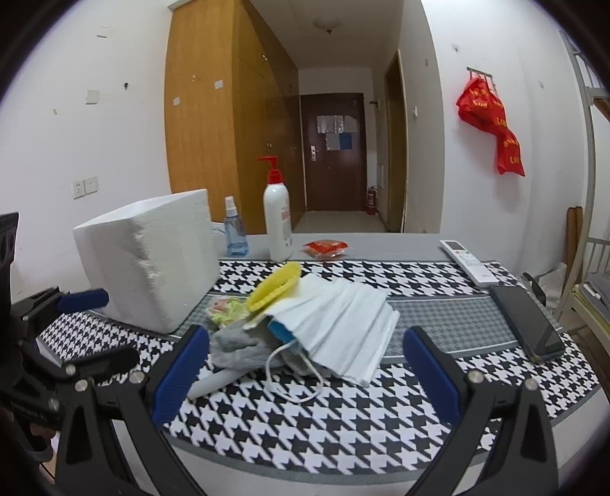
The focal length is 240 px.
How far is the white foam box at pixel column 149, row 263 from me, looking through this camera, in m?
approx. 0.225 meters

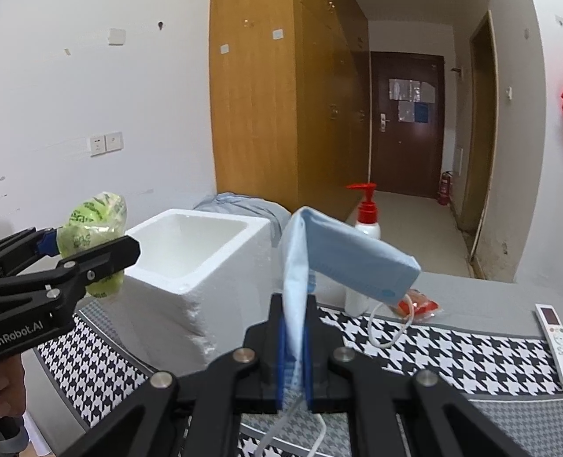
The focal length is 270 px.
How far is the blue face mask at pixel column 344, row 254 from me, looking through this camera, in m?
approx. 0.137 meters

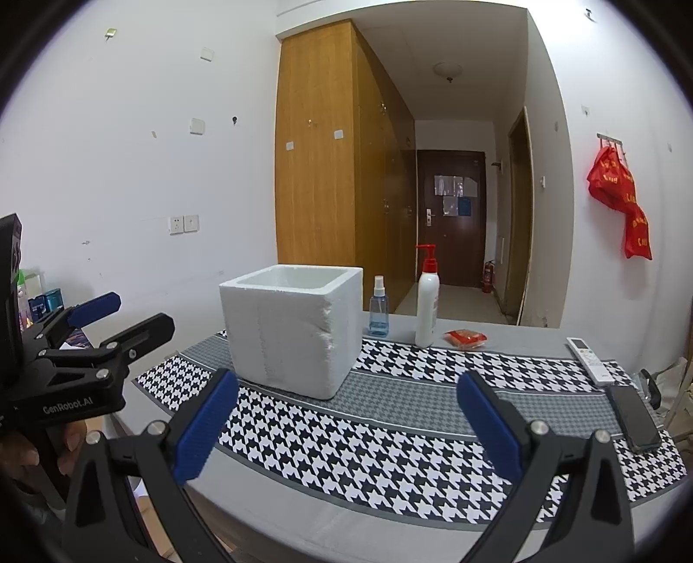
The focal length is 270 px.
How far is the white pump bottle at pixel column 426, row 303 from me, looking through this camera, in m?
approx. 0.479 meters

